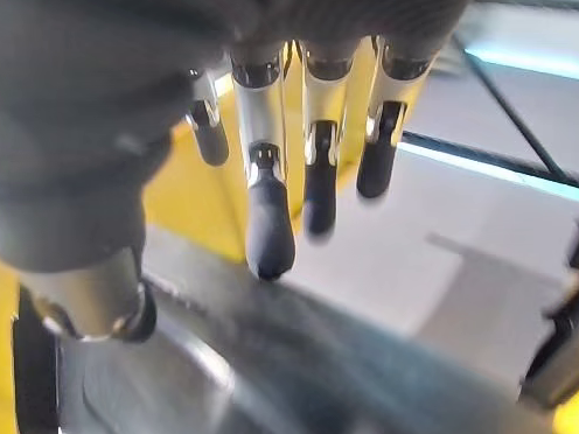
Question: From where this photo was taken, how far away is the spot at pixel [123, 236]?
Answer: 7.0 centimetres

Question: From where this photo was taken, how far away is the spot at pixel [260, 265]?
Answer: 12.4 centimetres

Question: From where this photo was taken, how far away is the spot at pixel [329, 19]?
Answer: 7.1 centimetres

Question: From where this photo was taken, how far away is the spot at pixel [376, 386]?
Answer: 11.2 centimetres

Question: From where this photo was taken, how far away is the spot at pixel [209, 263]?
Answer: 14.3 centimetres

